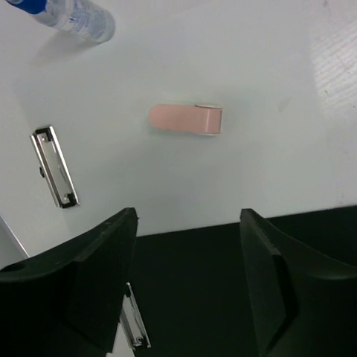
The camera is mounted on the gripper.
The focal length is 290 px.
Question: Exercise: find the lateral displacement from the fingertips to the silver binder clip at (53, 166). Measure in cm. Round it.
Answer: 16 left

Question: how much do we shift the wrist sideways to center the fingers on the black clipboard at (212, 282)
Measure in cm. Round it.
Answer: 2 right

